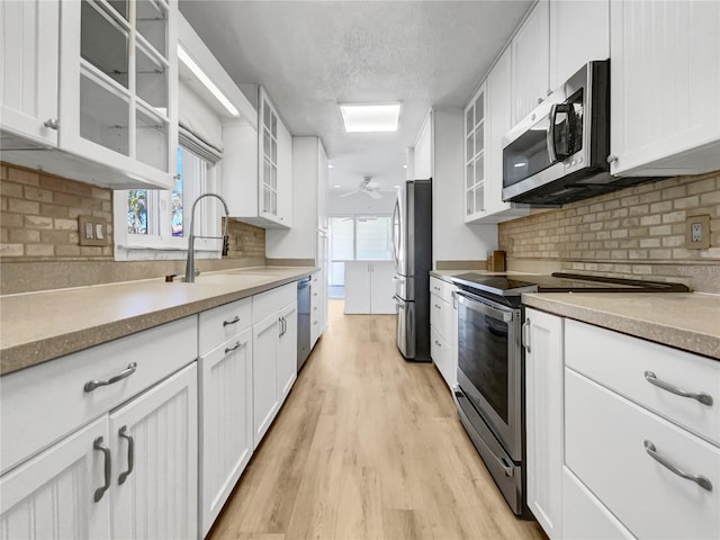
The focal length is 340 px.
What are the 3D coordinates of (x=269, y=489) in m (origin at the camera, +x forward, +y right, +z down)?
(1.49, -0.40, 0.97)

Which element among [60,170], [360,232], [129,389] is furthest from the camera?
[360,232]

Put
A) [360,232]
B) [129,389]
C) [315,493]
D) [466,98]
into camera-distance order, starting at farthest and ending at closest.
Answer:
[360,232], [466,98], [315,493], [129,389]

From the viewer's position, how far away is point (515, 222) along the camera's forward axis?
2.99m

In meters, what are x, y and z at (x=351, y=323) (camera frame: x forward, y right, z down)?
(5.43, -0.14, 0.86)

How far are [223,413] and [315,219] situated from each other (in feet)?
10.2

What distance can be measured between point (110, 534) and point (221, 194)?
8.32 feet

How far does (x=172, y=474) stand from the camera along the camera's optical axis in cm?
96

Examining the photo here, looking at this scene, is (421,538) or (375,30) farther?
(375,30)

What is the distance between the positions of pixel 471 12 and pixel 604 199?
1391 millimetres

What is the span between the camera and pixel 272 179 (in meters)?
3.42

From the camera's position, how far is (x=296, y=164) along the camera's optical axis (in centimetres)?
422

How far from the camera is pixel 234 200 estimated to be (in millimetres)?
2865

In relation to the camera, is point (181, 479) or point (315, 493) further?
point (315, 493)

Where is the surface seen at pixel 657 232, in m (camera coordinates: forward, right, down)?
(1.46, 1.28, -0.16)

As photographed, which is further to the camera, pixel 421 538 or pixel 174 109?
pixel 174 109

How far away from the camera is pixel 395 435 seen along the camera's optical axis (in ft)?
6.46

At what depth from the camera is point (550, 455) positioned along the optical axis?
1.16 m

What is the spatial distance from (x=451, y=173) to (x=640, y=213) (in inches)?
79.7

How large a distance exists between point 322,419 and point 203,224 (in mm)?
1745

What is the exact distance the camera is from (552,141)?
1.56m

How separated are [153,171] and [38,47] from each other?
0.51m

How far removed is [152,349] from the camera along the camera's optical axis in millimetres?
865
